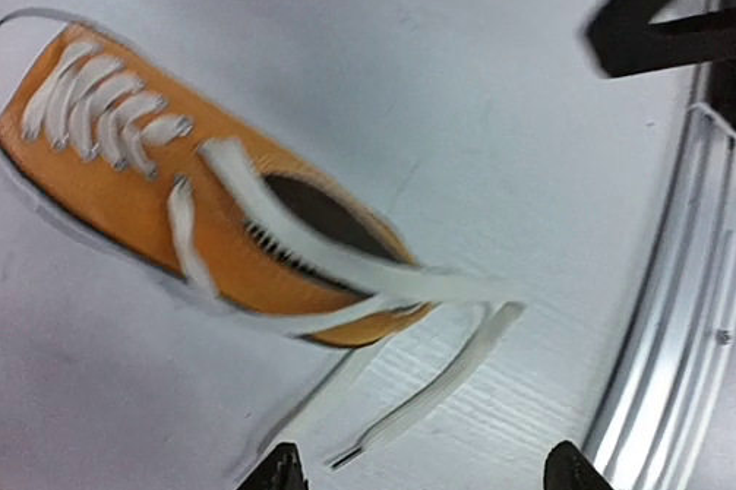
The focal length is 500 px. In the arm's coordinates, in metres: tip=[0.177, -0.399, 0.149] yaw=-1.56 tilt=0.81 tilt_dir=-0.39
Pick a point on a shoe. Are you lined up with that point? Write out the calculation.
Shoe: at (136, 161)
Spot straight below the gripper: (319, 397)
Offset right in the picture ≈ -0.085 m
Offset up in the picture ≈ 0.088 m
Picture right, in the arm's axes = (cos(yaw), sin(yaw)) = (cos(-1.56), sin(-1.56)) = (0.011, -1.000)
Picture up, in the arm's axes = (-sin(yaw), cos(yaw)) = (1.000, 0.011)
Move = offset right × picture right + offset up × picture up = -0.085 × (0.011, -1.000) + 0.088 × (1.000, 0.011) = (0.087, 0.086) m
Goal = tip + move = (0.177, -0.399) + (0.087, 0.086) = (0.264, -0.313) m
Distance to move = √(0.087² + 0.086²) = 0.122 m
Lined up (within 0.02 m)? 0.122 ≥ 0.02, so no
